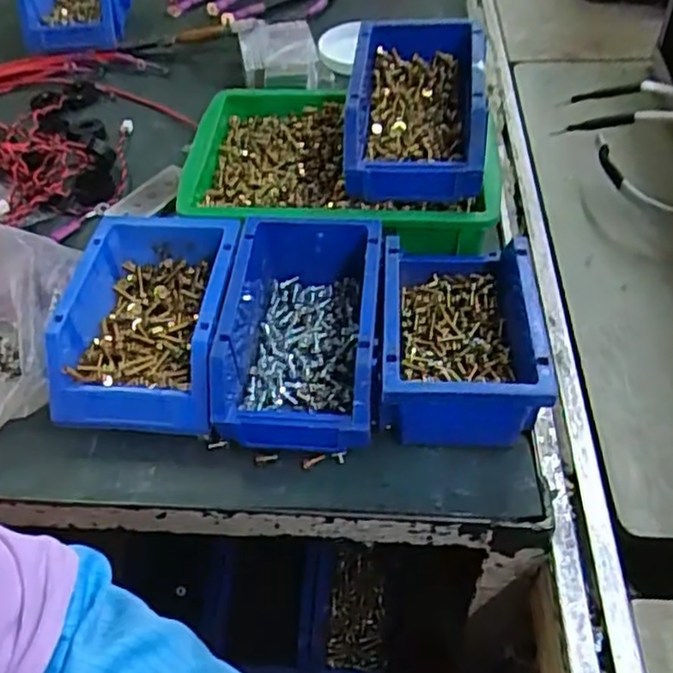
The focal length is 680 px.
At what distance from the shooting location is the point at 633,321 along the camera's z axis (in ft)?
1.81

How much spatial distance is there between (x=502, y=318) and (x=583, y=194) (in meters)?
0.24

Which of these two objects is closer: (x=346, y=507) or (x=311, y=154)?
(x=346, y=507)

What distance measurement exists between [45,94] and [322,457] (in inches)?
22.25

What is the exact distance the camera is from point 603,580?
0.41m

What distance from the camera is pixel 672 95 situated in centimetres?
59.9

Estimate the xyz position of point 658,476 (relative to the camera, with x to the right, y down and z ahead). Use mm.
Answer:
(218, 95, 457)

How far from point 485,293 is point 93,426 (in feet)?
0.96

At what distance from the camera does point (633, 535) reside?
0.43m

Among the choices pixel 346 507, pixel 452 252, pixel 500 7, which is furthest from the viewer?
pixel 500 7

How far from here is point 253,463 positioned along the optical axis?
1.485 feet

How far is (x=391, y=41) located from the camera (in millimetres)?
572

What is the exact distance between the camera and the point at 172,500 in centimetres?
43.4

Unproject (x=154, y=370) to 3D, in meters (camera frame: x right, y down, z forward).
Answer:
(-0.125, 0.023, 0.461)

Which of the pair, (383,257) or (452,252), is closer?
(383,257)

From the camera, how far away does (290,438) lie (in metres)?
0.44

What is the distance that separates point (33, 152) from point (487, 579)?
539mm

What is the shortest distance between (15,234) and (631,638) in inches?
18.48

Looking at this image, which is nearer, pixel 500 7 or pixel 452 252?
pixel 452 252

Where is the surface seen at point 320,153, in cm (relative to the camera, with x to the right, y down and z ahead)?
(-1.4, -16.3, 60.1)

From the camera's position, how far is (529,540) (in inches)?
16.70

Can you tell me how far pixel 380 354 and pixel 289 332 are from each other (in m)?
0.12

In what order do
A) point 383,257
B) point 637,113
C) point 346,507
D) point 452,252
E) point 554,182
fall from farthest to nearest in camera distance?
1. point 554,182
2. point 637,113
3. point 452,252
4. point 383,257
5. point 346,507
